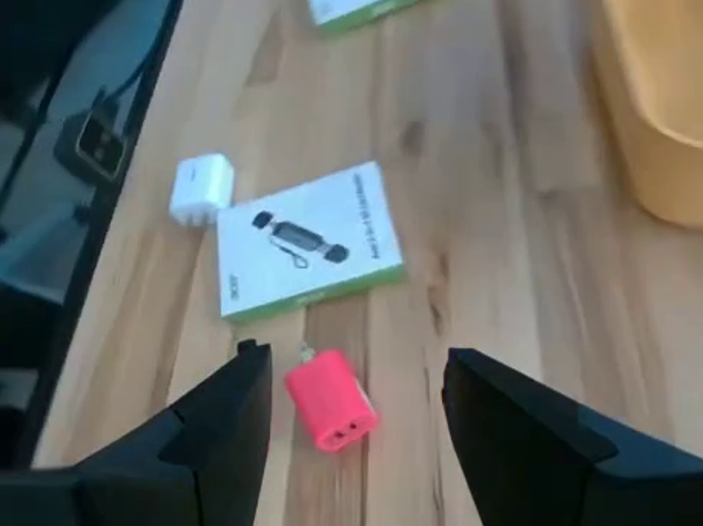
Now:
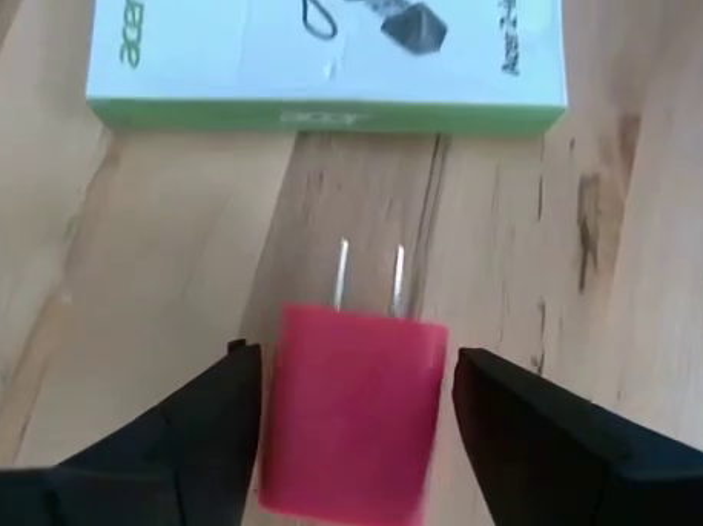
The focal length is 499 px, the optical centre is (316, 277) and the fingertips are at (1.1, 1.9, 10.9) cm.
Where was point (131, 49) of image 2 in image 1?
[235, 294]
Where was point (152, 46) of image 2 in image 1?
[242, 290]
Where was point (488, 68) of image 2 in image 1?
[367, 259]
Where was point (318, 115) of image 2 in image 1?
[309, 296]
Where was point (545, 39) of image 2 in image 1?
[388, 241]
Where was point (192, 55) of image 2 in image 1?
[257, 289]
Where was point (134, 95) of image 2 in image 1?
[239, 310]
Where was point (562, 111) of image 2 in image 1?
[403, 264]
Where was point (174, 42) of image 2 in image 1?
[250, 286]
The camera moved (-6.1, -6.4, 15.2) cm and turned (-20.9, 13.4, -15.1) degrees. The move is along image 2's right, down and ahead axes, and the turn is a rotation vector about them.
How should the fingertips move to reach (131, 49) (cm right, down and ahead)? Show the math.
Match in image 1: (235, 294)
Lens distortion: small
Corrected for the turn = (235, 294) rotated by (20.9, -13.4, 15.1) degrees = (122, 59)
Disparity in y = 59 − 49 = 10 px
Pixels from centre = 59 − 277 = -218 px
Depth = (focal length × move down − pixels from centre × move ahead) ÷ disparity = (499 × (-6.4) − (-218) × 15.2) ÷ 10 = (-3193.6 − (-3313.6)) ÷ 10 = 120 ÷ 10 = 12.0 cm
Right of the camera = (x − centre x) × depth ÷ focal length = (131 − 316) × 12.0 ÷ 499 = -4.4 cm
Down from the camera = (y − centre y) × depth ÷ focal length = (49 − 277) × 12.0 ÷ 499 = -5.5 cm
From the fingertips = (right, down, depth) − fingertips = (-4.4, -5.5, 12.0) − (1.1, 1.9, 10.9) = (-5.5, -7.4, 1.1) cm
Between the fingers? no
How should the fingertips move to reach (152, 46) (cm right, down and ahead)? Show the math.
Match in image 1: (242, 290)
Lens distortion: small
Corrected for the turn = (242, 290) rotated by (20.9, -13.4, 15.1) degrees = (132, 56)
Disparity in x = 132 − 152 = -20 px
Pixels from centre = 132 − 316 = -184 px
Depth = (focal length × move right − pixels from centre × move ahead) ÷ disparity = (499 × (-6.1) − (-184) × 15.2) ÷ (-20) = (-3043.9 − (-2796.8)) ÷ (-20) = -247.1 ÷ (-20) = 12.4 cm
Right of the camera = (x − centre x) × depth ÷ focal length = (152 − 316) × 12.4 ÷ 499 = -4.1 cm
Down from the camera = (y − centre y) × depth ÷ focal length = (46 − 277) × 12.4 ÷ 499 = -5.7 cm
From the fingertips = (right, down, depth) − fingertips = (-4.1, -5.7, 12.4) − (1.1, 1.9, 10.9) = (-5.2, -7.6, 1.5) cm
Between the fingers? no
